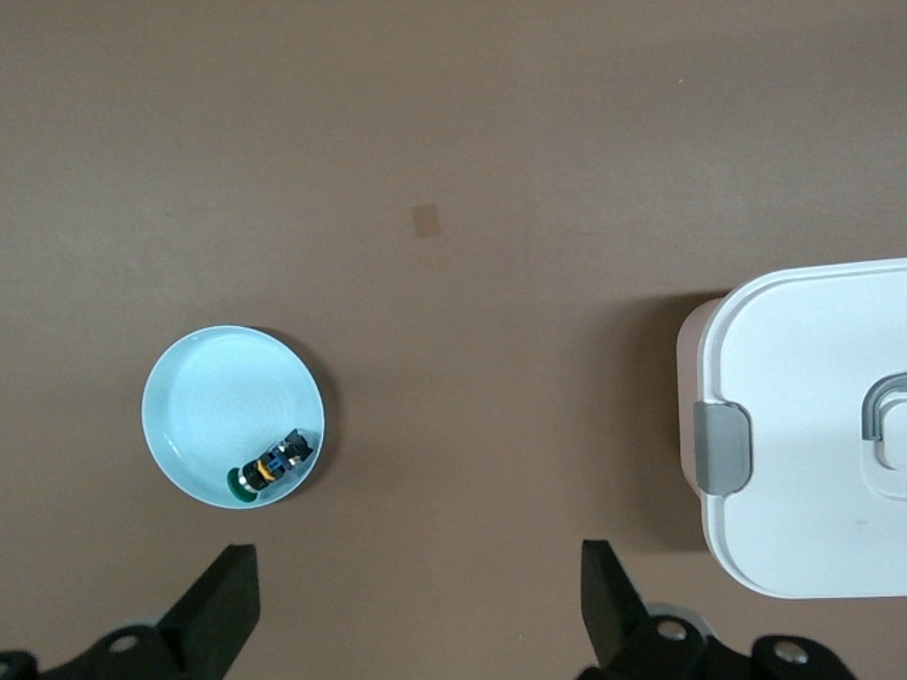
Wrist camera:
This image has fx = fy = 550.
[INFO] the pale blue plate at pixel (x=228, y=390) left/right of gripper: left
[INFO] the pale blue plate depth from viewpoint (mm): 553
